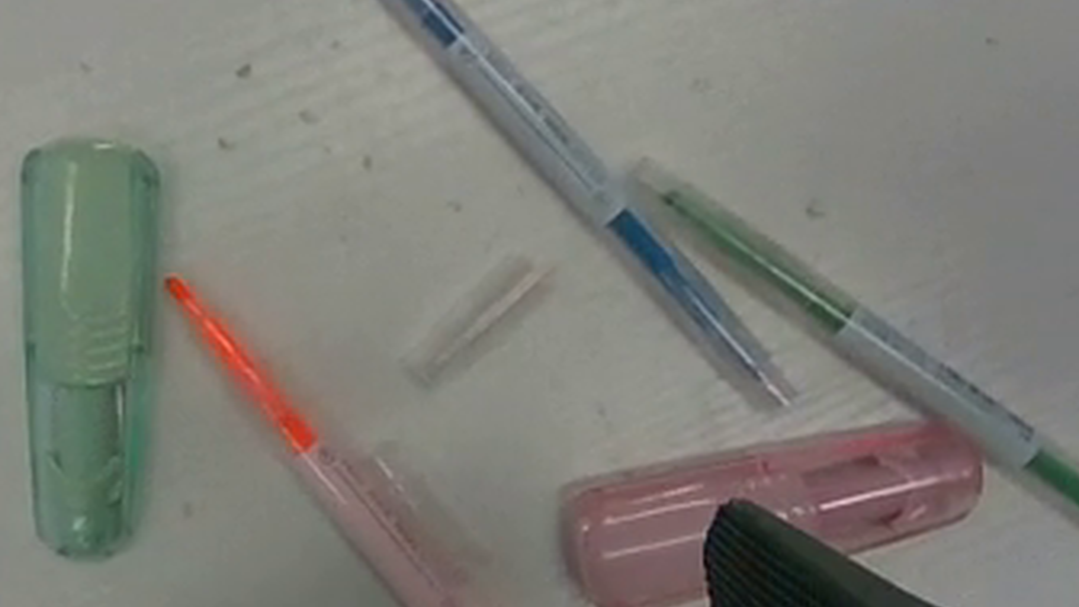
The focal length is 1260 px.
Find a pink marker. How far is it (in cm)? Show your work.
Position in the image: (878, 486)
Edges: (568, 557), (982, 467)
Size in pixels = √((982 − 568)² + (557 − 467)²) = 424 px
True size ≈ 8.9 cm
Depth = focal length × true size / size in pixels = 1260 × 8.9 / 424 = 26.4 cm
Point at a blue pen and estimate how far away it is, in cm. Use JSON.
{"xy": [595, 191], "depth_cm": 26.2}
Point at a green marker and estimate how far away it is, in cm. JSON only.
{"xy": [871, 345], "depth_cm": 26.2}
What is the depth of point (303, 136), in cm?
26.2
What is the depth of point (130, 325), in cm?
25.3
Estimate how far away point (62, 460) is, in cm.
25.4
